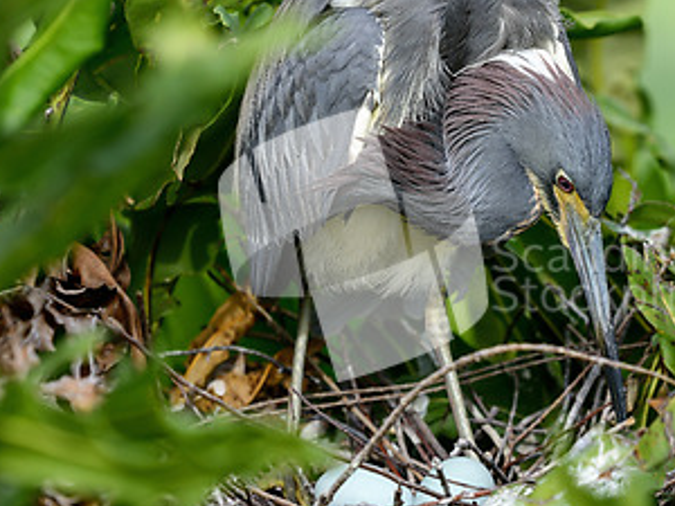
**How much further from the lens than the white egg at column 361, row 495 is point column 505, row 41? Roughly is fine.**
0.15 m.

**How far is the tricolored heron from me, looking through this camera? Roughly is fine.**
0.89 m.

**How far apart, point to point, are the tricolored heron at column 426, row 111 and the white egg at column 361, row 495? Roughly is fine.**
0.21 m.

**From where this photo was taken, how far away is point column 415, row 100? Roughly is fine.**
0.88 m.

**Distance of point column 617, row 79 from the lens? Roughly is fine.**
1.10 m.

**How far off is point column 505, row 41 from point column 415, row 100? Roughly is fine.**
0.06 m.

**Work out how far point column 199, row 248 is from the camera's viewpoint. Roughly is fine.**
0.89 m.

